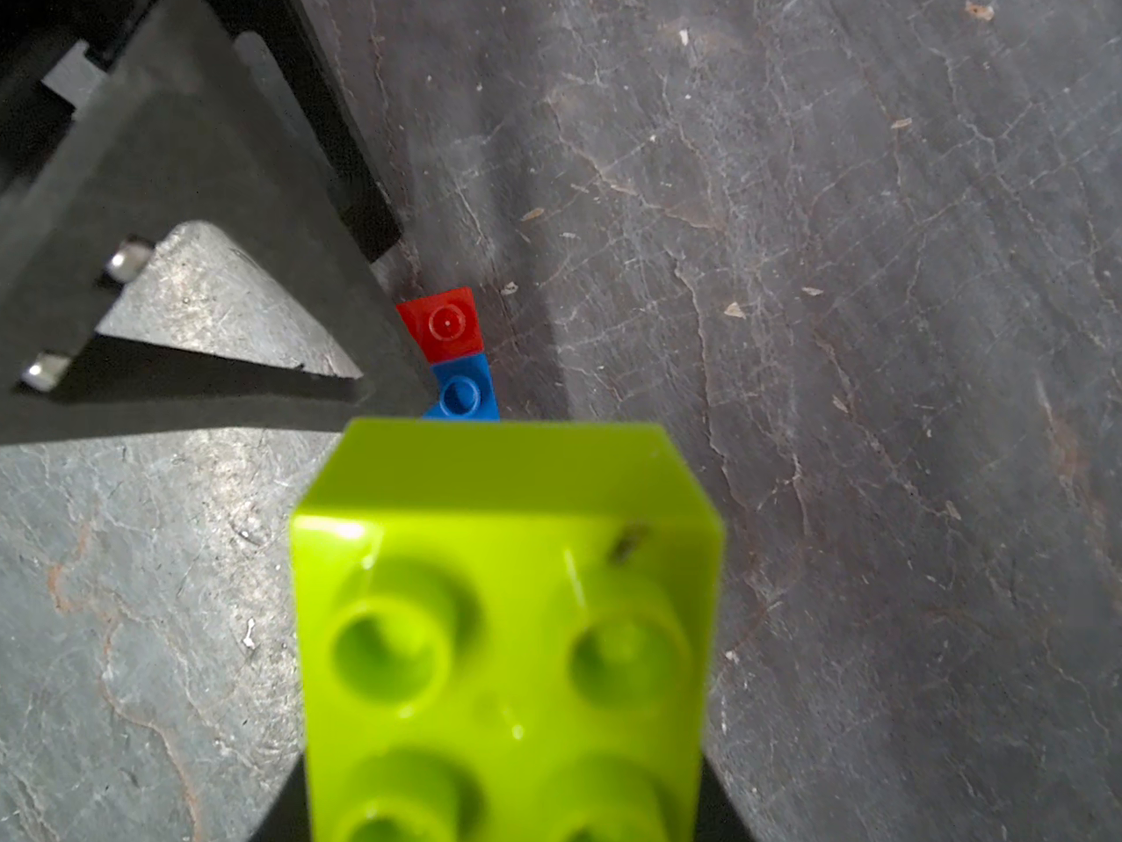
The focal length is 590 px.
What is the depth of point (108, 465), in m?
0.171
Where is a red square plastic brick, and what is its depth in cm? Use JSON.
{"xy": [439, 316], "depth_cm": 15.3}
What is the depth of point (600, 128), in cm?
17.4
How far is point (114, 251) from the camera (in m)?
0.077
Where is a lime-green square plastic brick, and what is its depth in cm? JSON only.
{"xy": [503, 558], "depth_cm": 5.1}
